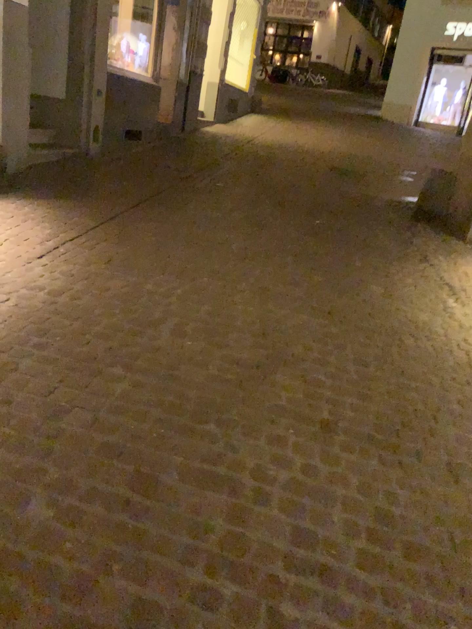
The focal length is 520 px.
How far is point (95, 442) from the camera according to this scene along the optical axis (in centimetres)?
185

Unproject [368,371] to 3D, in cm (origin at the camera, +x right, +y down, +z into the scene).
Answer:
(70, 33, 273)

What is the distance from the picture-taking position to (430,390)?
2.69 metres

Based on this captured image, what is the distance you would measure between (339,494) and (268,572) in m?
0.47

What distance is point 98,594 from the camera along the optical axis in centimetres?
133

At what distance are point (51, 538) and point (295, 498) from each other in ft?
2.59

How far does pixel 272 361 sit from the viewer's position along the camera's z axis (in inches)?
103

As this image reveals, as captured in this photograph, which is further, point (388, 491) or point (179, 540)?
point (388, 491)

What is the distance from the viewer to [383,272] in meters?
4.20

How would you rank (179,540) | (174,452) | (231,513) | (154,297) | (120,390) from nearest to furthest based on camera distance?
(179,540) < (231,513) < (174,452) < (120,390) < (154,297)

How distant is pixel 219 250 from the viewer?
13.2 feet

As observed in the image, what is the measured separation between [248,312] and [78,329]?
992 mm

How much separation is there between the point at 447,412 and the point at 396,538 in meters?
0.97

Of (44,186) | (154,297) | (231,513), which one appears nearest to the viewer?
(231,513)

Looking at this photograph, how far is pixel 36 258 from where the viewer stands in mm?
3371

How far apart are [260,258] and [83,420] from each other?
2.34 metres

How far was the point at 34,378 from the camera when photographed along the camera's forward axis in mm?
2156

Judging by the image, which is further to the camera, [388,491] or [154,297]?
[154,297]

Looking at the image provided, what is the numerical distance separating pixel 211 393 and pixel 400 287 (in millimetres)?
2233

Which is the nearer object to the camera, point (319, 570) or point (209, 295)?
point (319, 570)

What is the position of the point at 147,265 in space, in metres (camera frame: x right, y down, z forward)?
(-0.59, -0.28, 3.51)

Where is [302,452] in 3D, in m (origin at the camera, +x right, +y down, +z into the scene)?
(0.26, 0.56, 2.03)

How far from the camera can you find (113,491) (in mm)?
1653
